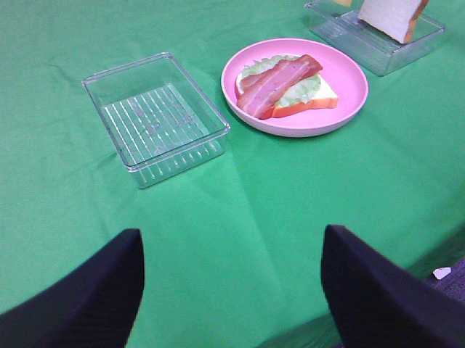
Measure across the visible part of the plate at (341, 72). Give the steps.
Physical size ≈ 20.8 cm
Opposite edges: (221, 87), (368, 87)
Size in the image = 368 − 221 = 147 px
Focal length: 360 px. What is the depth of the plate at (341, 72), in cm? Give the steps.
Depth = focal length × physical size / size in the image = 360 × 20.8 / 147 = 50.9 cm
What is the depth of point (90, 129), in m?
0.504
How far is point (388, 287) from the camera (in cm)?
8.0
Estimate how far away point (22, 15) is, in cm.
71.1
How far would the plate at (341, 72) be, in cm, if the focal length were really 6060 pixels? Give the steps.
Depth = focal length × physical size / size in the image = 6060 × 20.8 / 147 = 857.5 cm
